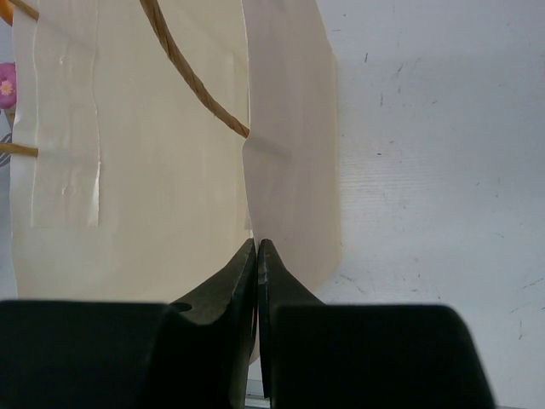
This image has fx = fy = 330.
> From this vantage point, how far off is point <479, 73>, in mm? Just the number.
403
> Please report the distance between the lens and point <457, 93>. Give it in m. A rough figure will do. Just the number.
0.41
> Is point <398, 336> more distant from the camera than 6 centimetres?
no
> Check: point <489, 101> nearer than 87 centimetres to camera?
yes
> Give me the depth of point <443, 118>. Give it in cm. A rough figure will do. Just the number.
41
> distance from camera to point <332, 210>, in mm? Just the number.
419
